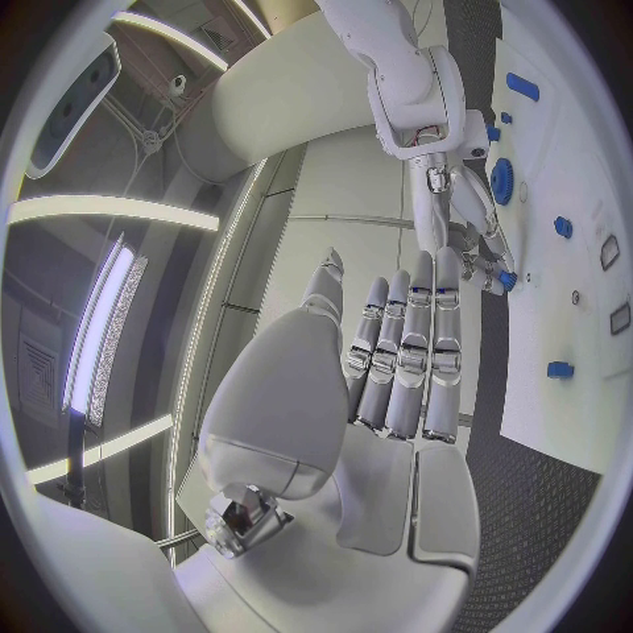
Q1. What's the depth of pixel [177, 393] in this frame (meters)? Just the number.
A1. 1.33

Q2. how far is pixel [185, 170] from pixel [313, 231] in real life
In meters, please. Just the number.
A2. 1.65

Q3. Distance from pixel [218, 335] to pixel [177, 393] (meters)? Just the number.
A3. 0.65

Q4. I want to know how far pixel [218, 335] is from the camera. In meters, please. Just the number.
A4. 1.74

